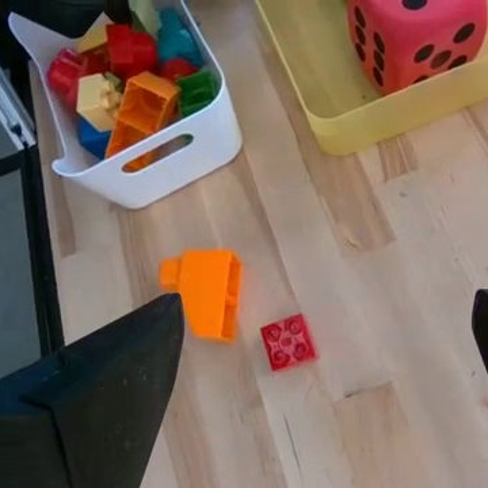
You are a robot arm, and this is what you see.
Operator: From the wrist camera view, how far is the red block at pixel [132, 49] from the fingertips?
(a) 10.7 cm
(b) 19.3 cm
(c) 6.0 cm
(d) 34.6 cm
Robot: (d) 34.6 cm
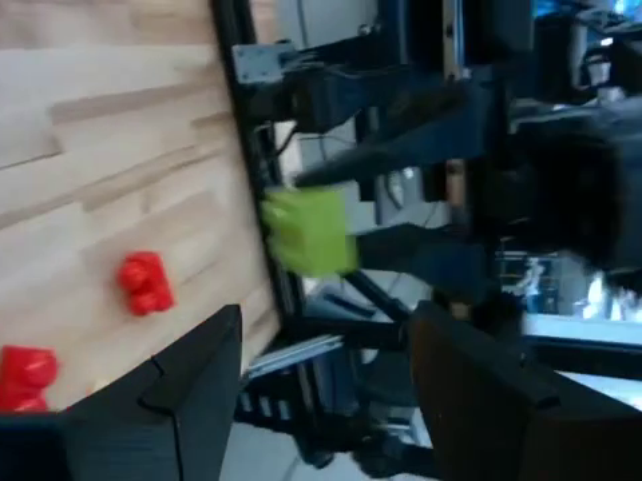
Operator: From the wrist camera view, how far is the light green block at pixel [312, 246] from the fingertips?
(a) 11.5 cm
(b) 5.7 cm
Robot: (b) 5.7 cm
